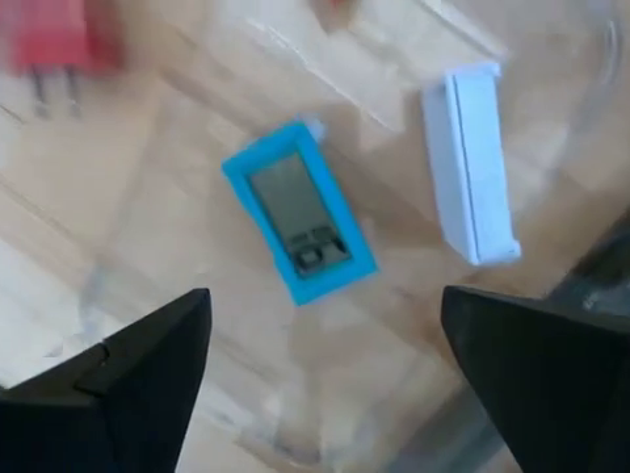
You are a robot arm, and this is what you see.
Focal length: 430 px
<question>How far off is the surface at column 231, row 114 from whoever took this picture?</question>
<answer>Approximately 16.9 cm</answer>
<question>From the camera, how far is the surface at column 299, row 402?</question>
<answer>Approximately 19.9 cm</answer>
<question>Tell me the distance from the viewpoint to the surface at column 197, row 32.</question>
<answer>Approximately 16.2 cm</answer>
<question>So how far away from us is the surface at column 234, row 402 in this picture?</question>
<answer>Approximately 20.0 cm</answer>
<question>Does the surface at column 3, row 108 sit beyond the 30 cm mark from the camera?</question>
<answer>No</answer>
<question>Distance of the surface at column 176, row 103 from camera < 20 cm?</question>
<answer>Yes</answer>
